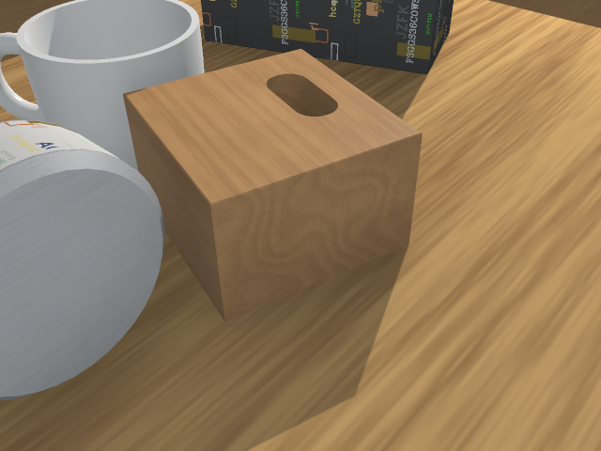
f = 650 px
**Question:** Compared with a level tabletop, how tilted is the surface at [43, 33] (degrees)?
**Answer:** 90

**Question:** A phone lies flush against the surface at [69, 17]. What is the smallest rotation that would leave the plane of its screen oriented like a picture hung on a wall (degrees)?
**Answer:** 0

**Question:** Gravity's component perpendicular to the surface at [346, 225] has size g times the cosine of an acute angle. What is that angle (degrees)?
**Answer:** 90

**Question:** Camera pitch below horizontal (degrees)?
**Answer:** 39

